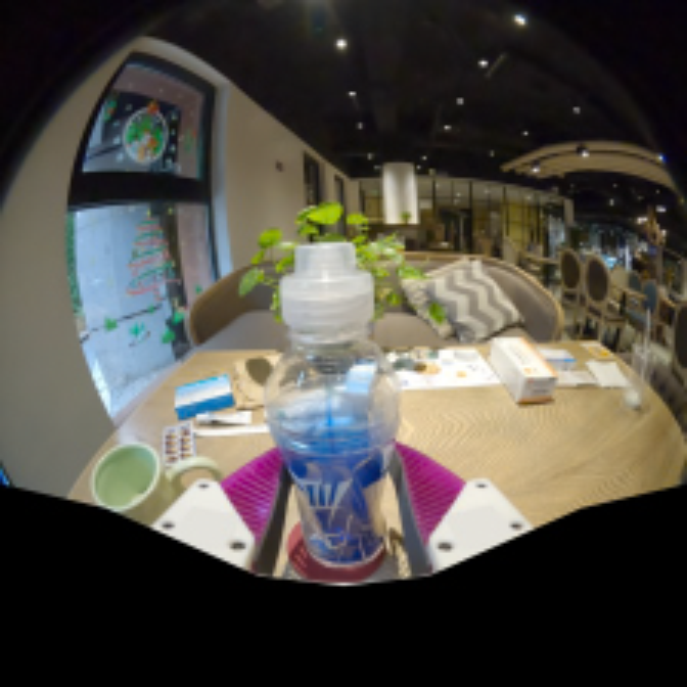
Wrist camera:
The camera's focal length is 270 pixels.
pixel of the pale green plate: Not visible
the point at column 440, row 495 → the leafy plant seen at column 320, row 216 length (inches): 15
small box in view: Y
